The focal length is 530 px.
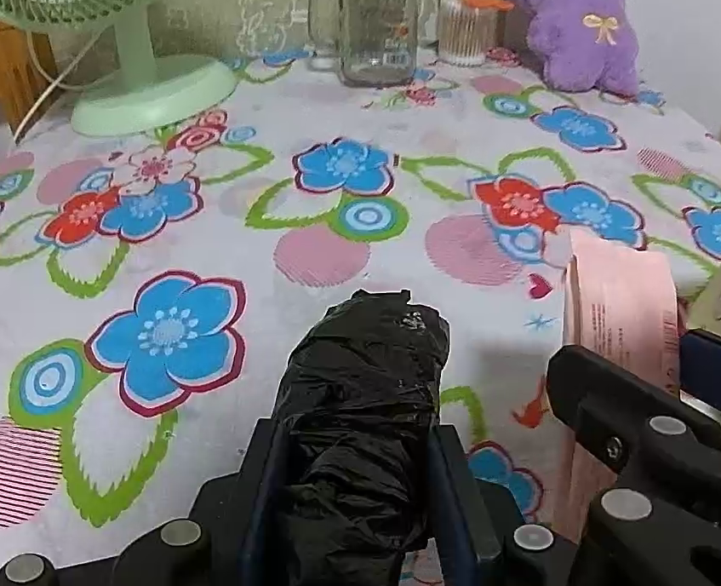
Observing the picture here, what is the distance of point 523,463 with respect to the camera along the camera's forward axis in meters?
0.20

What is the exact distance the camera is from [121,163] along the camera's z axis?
385 mm

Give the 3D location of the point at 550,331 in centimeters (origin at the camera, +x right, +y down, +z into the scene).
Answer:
(9.5, 1.9, 25.0)

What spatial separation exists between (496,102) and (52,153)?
1.362 ft

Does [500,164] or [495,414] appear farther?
[500,164]

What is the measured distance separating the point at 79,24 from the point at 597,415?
436mm

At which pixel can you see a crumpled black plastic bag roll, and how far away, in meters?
[355,471], 0.097 meters

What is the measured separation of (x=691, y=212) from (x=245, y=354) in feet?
1.07

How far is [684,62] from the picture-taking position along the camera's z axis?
0.63 metres

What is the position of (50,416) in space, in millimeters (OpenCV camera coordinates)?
(-146, 58, 212)

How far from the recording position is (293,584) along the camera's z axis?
77 millimetres

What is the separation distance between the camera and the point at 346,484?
0.09 m

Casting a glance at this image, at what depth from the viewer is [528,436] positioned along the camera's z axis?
0.21 meters

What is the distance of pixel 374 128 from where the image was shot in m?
0.41

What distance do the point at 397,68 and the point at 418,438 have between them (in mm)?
431

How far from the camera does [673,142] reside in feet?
1.37

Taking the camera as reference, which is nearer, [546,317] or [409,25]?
[546,317]

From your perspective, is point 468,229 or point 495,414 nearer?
point 495,414
